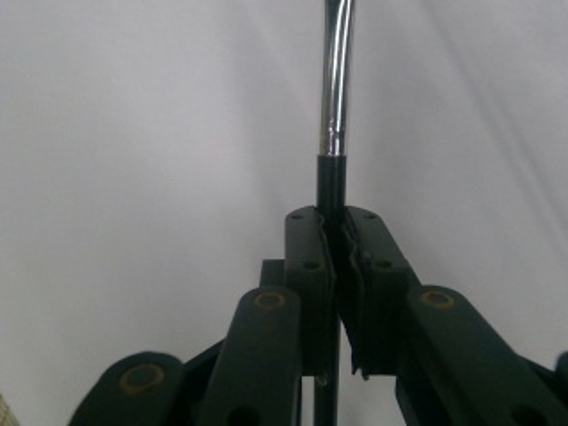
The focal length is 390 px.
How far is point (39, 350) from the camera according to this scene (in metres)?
0.151

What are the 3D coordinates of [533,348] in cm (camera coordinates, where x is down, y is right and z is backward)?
(5.1, 9.3, -14.0)

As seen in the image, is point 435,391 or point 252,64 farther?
point 252,64

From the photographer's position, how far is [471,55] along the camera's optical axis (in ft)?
0.446

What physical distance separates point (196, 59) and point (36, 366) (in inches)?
5.22

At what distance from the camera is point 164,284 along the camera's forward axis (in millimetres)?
147

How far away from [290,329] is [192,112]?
0.104 m

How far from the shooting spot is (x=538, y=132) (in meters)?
0.136

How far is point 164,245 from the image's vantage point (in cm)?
14.6

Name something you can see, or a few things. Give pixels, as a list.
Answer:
- thin makeup brush [338, 91]

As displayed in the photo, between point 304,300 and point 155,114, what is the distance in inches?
3.99

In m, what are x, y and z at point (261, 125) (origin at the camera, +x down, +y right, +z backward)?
(-0.032, -0.008, -0.142)

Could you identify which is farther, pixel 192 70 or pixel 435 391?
pixel 192 70

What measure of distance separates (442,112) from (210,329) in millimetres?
118

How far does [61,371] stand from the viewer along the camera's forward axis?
5.95 inches

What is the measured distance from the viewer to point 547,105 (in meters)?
0.135

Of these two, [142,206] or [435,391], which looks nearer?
[435,391]

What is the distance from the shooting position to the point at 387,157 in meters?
0.140
